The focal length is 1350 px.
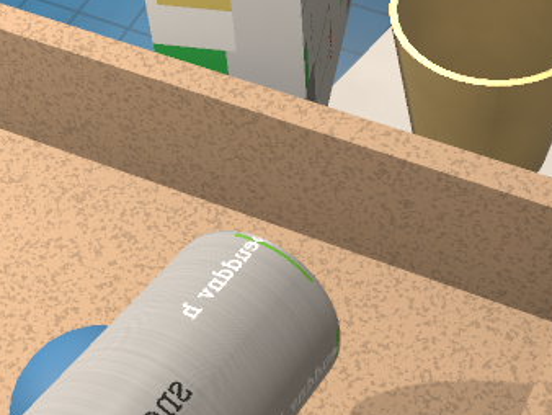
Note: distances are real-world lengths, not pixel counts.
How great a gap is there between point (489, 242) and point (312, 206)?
7.7 cm

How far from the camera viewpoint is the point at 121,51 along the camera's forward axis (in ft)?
1.810

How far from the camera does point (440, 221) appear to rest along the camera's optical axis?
0.528 meters

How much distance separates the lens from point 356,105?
2.055 ft

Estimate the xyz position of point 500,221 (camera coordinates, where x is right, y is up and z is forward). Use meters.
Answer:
(0.085, -0.005, 0.511)

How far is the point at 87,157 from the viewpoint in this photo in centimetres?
61.1

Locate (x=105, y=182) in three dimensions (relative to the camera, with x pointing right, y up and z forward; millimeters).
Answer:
(-76, 11, 603)

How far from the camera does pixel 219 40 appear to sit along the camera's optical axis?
0.539m

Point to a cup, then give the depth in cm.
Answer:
(492, 36), 59.8 cm

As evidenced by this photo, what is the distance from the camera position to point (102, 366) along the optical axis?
402mm

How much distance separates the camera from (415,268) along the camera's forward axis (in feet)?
1.840

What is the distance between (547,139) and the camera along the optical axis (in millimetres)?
569
